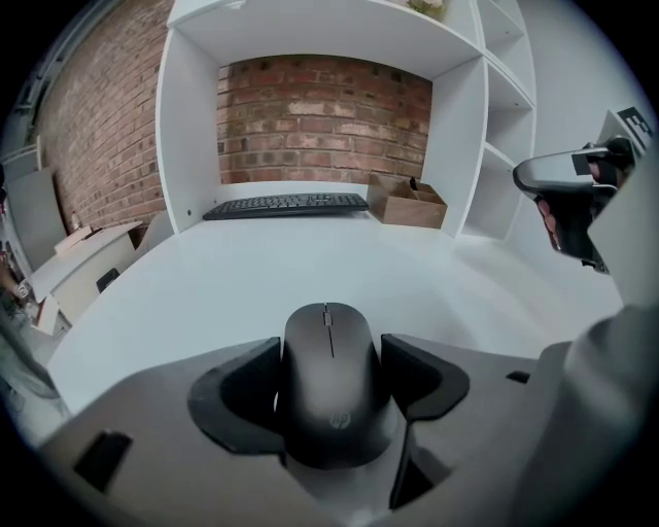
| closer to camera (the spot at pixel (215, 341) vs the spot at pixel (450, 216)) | The spot at pixel (215, 341) |
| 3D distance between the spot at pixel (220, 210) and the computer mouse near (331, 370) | 46.7cm |
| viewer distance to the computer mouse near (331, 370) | 7.1cm |
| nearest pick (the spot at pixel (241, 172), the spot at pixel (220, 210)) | The spot at pixel (220, 210) |
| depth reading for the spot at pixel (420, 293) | 17.3cm |
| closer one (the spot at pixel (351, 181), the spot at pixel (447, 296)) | The spot at pixel (447, 296) |
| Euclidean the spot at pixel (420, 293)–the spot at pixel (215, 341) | 21.8cm |
